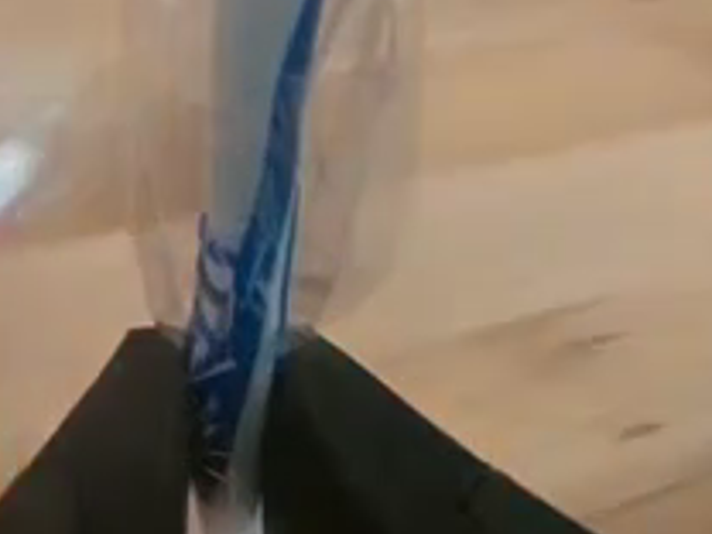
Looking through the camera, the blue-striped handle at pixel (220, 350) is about 4 inches away.
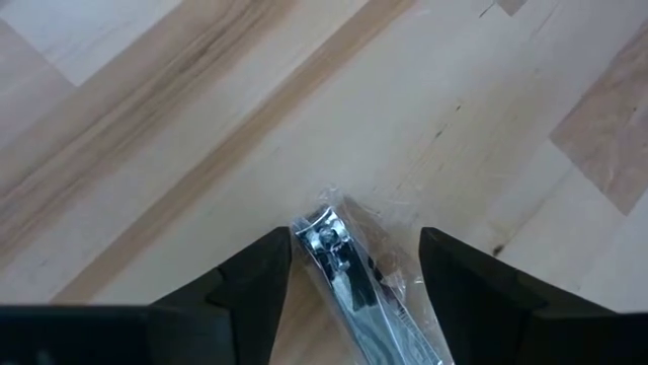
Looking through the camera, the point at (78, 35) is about 4 inches away.
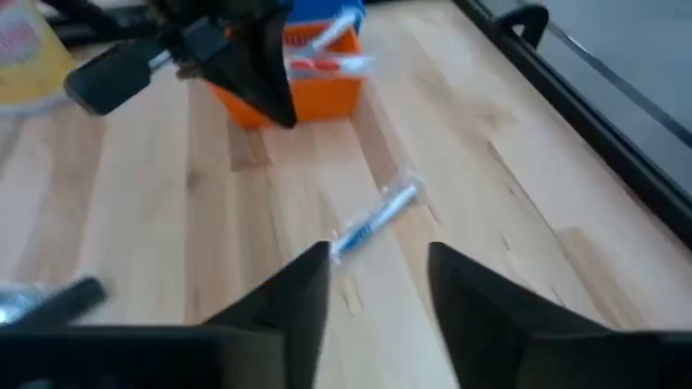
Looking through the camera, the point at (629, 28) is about 82 inches away.
